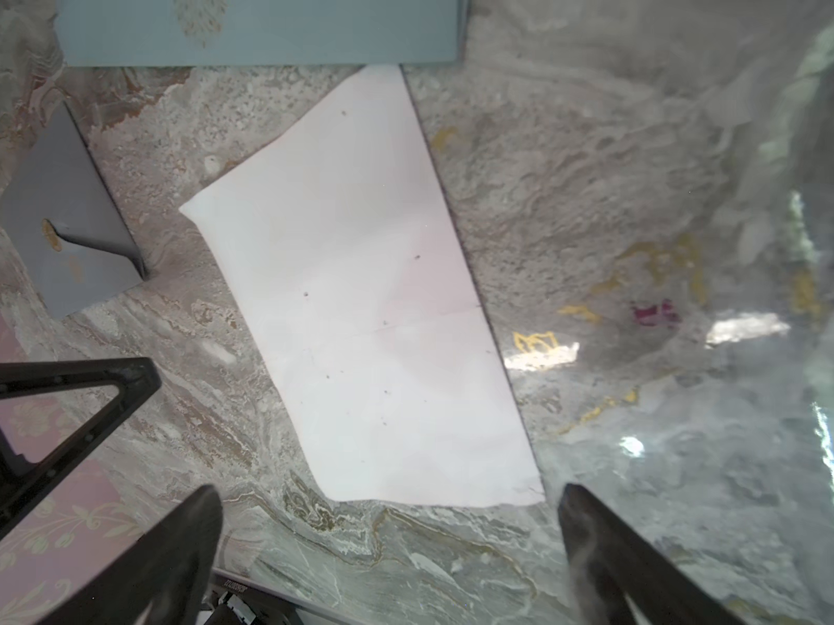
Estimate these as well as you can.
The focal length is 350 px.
Q: How far past the fingertips, in the pointing direction, is the envelope @ (61, 222), in cm? Number only.
A: 20.5
Q: To point the jaws dead-on at the envelope @ (61, 222), how much should they move horizontally and vertically in the gripper's frame, in cm?
A: left by 25.5, up by 2.1
